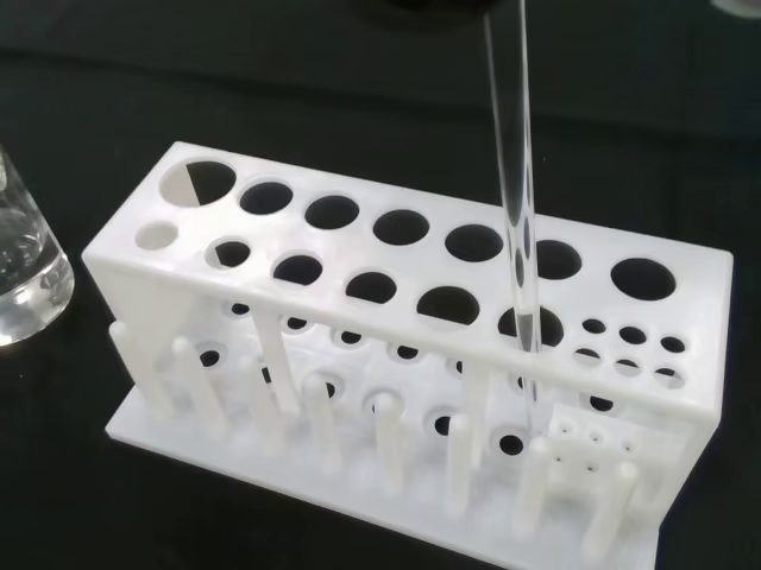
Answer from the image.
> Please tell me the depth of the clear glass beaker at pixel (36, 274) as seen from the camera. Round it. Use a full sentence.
The camera is separated from the clear glass beaker at pixel (36, 274) by 35 centimetres.
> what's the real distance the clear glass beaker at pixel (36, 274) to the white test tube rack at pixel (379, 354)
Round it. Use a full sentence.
The real-world distance between the clear glass beaker at pixel (36, 274) and the white test tube rack at pixel (379, 354) is approximately 17 centimetres.
